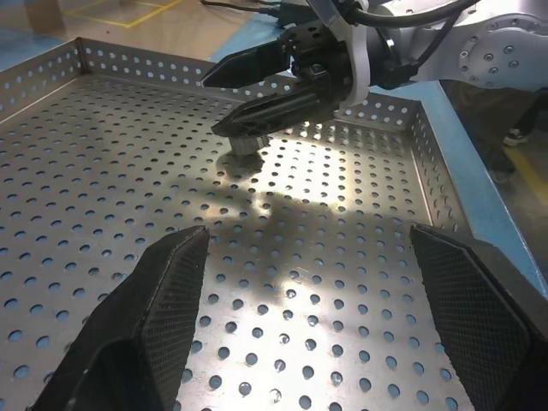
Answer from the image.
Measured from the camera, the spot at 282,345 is 18 centimeters away.
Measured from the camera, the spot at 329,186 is 29 centimeters away.
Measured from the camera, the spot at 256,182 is 28 centimeters away.
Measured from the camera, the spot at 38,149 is 28 centimeters away.
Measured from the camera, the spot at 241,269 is 21 centimeters away.
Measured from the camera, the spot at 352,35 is 22 centimeters away.
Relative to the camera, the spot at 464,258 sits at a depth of 8 centimeters.
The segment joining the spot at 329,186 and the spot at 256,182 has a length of 6 centimeters.
